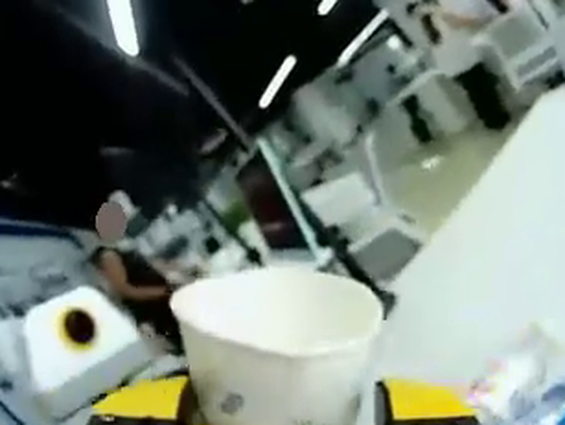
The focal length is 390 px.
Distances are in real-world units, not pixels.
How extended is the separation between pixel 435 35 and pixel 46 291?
4.071 meters

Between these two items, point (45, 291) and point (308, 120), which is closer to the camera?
point (45, 291)

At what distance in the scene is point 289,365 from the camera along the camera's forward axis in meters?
0.092

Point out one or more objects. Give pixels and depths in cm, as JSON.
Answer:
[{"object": "similar white paper cup", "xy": [278, 379], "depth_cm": 9.3}]

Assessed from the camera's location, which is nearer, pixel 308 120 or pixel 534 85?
pixel 534 85

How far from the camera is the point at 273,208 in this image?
80.2cm

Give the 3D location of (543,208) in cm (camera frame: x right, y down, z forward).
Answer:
(44.2, -0.4, 55.4)

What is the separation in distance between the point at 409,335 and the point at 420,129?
181.21 inches

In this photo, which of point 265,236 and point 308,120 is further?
point 308,120

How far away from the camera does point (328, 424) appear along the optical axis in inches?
3.88

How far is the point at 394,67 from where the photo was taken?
455.5cm

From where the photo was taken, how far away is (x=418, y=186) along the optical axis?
373.6 cm

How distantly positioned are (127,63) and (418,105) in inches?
174.83

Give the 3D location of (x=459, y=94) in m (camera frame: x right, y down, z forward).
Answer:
(1.894, -1.251, 3.741)

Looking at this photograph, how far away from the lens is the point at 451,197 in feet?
9.455

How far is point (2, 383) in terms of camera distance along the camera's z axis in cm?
169.7

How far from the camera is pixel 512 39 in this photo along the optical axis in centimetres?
235.5

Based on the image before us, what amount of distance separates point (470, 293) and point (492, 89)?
3.108 metres
